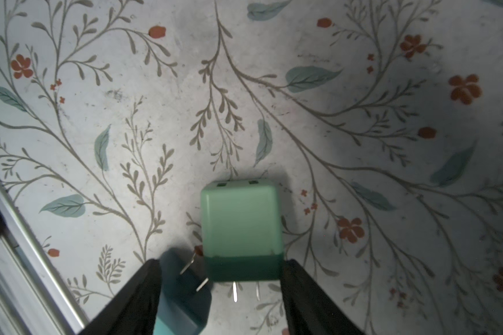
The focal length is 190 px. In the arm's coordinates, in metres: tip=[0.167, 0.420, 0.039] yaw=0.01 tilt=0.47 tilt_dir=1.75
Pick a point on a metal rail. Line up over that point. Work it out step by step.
Metal rail: at (24, 259)
Going straight down, the gripper lands at: (225, 268)
Error right in the image ~ -0.144 m
Error up in the image ~ -0.015 m, ignoring height (the point only appears above the landing spot because of the viewpoint)
Image right, in the arm's axes = (cos(yaw), sin(yaw)) = (cos(0.01), sin(0.01)) = (1.000, 0.010)
Image up, in the arm's axes = (-sin(yaw), cos(yaw)) = (-0.010, 1.000)
Move = error right * image right + error up * image up = -0.144 * (1.000, 0.010) + (-0.015) * (-0.010, 1.000) = (-0.144, -0.016) m
Target = tip + move = (0.167, 0.420) + (-0.144, -0.016) = (0.023, 0.404) m
Distance to move = sqrt((-0.144)**2 + (-0.016)**2) = 0.145 m
Lined up before the move (within 0.02 m)? 0.145 >= 0.02, so no
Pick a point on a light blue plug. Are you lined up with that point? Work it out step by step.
Light blue plug: at (182, 291)
Going straight down, the gripper lands at: (225, 268)
Error right in the image ~ -0.023 m
Error up in the image ~ -0.016 m
Image right, in the arm's axes = (cos(yaw), sin(yaw)) = (cos(0.01), sin(0.01)) = (1.000, 0.010)
Image up, in the arm's axes = (-sin(yaw), cos(yaw)) = (-0.010, 1.000)
Move = error right * image right + error up * image up = -0.023 * (1.000, 0.010) + (-0.016) * (-0.010, 1.000) = (-0.023, -0.016) m
Target = tip + move = (0.167, 0.420) + (-0.023, -0.016) = (0.144, 0.404) m
Distance to move = sqrt((-0.023)**2 + (-0.016)**2) = 0.028 m
Lined up (within 0.02 m)? 0.028 >= 0.02, so no
